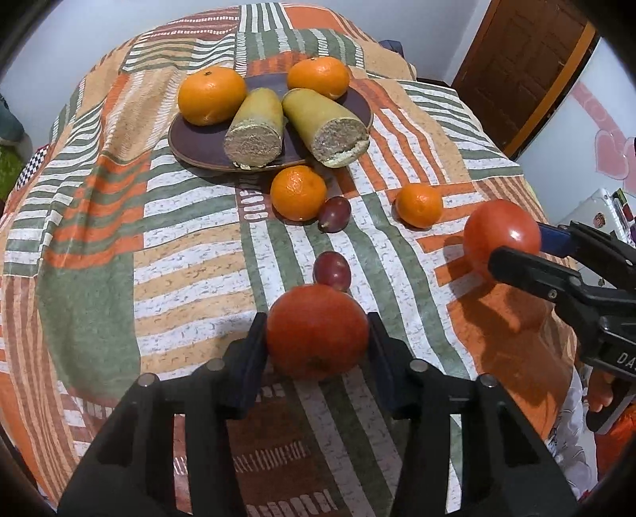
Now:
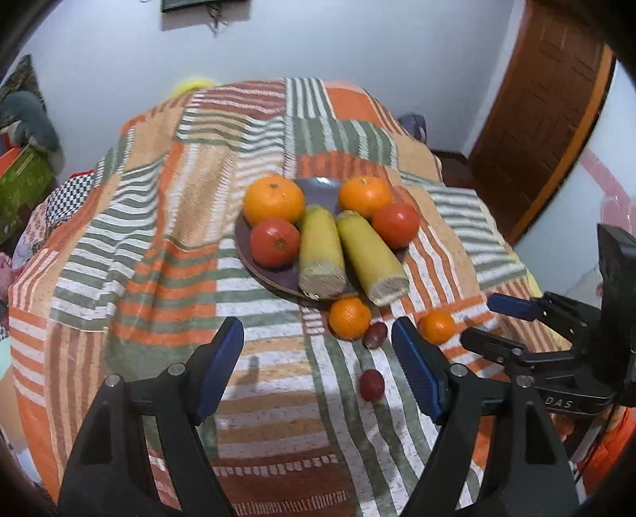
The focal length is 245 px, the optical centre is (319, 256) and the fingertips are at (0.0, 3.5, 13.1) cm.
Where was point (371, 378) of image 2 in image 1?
[327, 262]
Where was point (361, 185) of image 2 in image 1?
[310, 62]
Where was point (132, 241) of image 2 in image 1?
[75, 172]
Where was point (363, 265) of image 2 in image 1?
[305, 120]
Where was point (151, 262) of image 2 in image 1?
[87, 182]
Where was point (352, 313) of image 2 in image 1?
[297, 181]
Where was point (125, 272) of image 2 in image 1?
[63, 200]
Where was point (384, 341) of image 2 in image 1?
[347, 223]
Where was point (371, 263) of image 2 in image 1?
[312, 114]
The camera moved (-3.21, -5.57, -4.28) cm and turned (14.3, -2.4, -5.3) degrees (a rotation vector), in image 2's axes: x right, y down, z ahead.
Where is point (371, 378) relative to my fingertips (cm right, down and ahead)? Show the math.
In image 1: (327, 262)
Lens distortion: too large to triangulate
Depth by eye: about 16.5 cm
Right of the camera: about 3.9 cm
Down from the camera: about 9.2 cm
From the fingertips = (right, down, depth) - fingertips = (3.9, 9.2, 16.5) - (0.0, 3.5, 13.1) = (3.9, 5.7, 3.4) cm
Between the fingers? no
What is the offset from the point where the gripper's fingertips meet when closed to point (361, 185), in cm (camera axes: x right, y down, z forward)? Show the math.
In image 1: (310, 62)
Lens distortion: too large to triangulate
Depth by eye: about 26.6 cm
Right of the camera: about 4.7 cm
Down from the camera: about -8.1 cm
From the fingertips = (right, down, depth) - fingertips = (4.7, -8.1, 26.6) - (0.0, 3.5, 13.1) = (4.7, -11.6, 13.5) cm
Between the fingers? no
